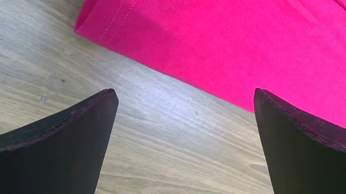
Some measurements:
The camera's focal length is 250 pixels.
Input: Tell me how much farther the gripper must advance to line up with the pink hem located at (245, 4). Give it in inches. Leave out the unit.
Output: 3.6
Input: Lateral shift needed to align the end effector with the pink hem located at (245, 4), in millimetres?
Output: right 48
